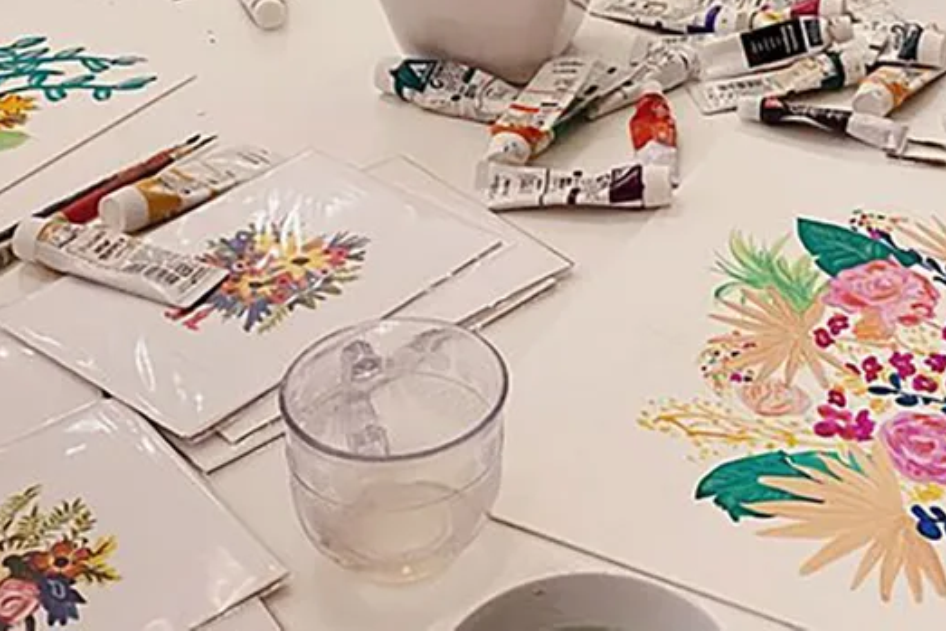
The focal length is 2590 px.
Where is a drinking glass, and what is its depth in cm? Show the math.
Location: (395, 443)
Edge pixels: (380, 581), (409, 319)
Apparent size = √((409 - 380)² + (581 - 319)²) = 264 px
Physical size ≈ 10.4 cm
Distance = focal length · physical size / apparent size = 2590 · 10.4 / 264 = 102.0 cm
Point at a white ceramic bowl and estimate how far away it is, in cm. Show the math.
Location: (485, 11)
Edge pixels: (382, 11), (586, 11)
Apparent size = 586 - 382 = 204 px
Physical size ≈ 10.1 cm
Distance = focal length · physical size / apparent size = 2590 · 10.1 / 204 = 128.2 cm
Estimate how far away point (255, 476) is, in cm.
105.0
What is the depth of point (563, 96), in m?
1.26
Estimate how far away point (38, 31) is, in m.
1.33
